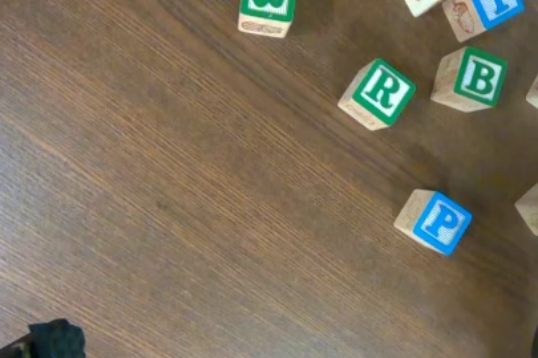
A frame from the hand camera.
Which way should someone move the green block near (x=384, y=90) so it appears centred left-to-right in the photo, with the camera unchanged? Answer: Left.
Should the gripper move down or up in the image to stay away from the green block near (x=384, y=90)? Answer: Down.
